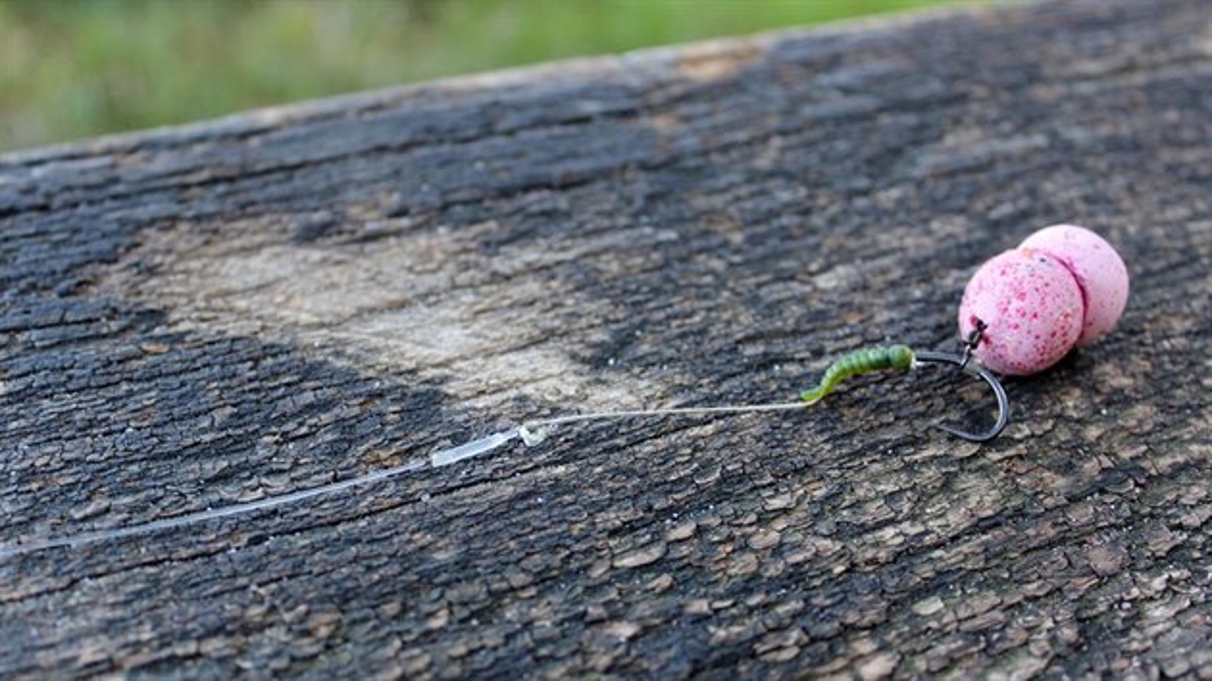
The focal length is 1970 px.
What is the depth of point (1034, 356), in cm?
22.7
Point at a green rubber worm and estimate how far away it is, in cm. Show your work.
Pixel: (860, 366)
Opposite edges: (801, 395), (910, 349)
Span in pixels = √((910 − 801)² + (395 − 349)²) = 118 px
Real span ≈ 1.4 cm
Depth = focal length × real span ÷ span in pixels = 1970 × 1.4 ÷ 118 = 23.4 cm
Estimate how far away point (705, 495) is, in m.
0.212
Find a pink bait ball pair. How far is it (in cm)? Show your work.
Pixel: (1045, 299)
Opposite edges: (964, 337), (1118, 254)
Span in pixels = √((1118 − 964)² + (337 − 254)²) = 175 px
Real span ≈ 2.0 cm
Depth = focal length × real span ÷ span in pixels = 1970 × 2.0 ÷ 175 = 22.5 cm
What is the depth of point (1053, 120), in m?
0.275
